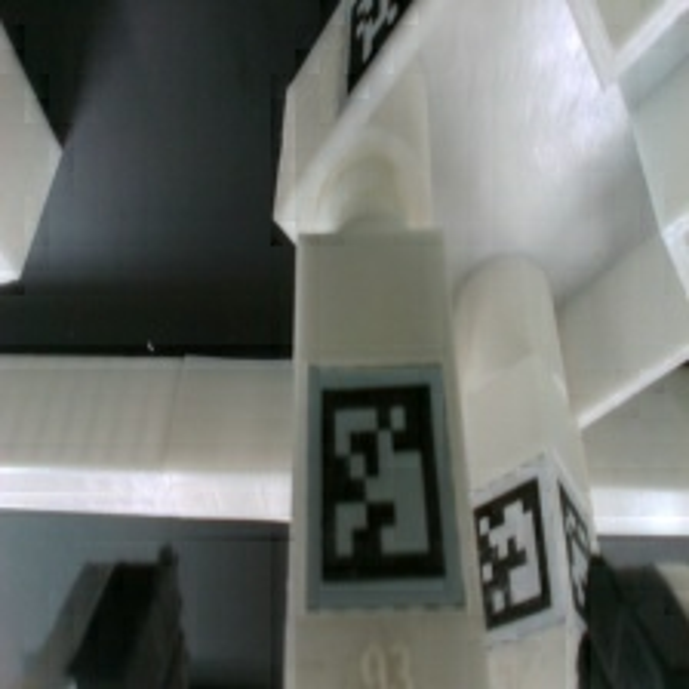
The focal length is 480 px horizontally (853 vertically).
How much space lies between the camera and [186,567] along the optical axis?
301 mm

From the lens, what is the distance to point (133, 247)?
173 millimetres

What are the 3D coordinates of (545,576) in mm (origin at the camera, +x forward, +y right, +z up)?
(122, 49, -33)

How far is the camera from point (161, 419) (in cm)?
19.1

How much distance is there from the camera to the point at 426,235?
10.0cm

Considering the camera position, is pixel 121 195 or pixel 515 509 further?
pixel 121 195

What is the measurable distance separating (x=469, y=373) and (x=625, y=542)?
0.531 feet

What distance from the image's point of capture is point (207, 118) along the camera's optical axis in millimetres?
146

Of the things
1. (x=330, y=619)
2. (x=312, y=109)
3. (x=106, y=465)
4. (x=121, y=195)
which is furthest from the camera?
(x=106, y=465)

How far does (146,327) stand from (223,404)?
1.39 inches

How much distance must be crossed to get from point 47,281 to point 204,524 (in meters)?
0.12

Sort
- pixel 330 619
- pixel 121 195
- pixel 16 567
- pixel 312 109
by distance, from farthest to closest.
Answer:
pixel 16 567 → pixel 121 195 → pixel 312 109 → pixel 330 619

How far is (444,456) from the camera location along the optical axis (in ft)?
0.28

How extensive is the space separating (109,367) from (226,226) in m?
0.07

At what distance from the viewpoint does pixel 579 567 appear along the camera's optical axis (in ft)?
0.42

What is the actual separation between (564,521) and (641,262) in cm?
6.1

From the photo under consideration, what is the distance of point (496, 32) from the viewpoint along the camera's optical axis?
0.12 meters

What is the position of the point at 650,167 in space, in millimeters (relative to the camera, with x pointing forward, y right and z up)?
(127, 79, 25)

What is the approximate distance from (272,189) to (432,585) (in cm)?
10.1

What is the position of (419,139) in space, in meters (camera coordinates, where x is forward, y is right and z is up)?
(0.115, 0.017, 0.026)

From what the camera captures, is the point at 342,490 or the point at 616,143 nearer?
the point at 342,490

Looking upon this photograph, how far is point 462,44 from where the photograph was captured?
12.7 centimetres

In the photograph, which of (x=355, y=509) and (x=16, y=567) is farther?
(x=16, y=567)
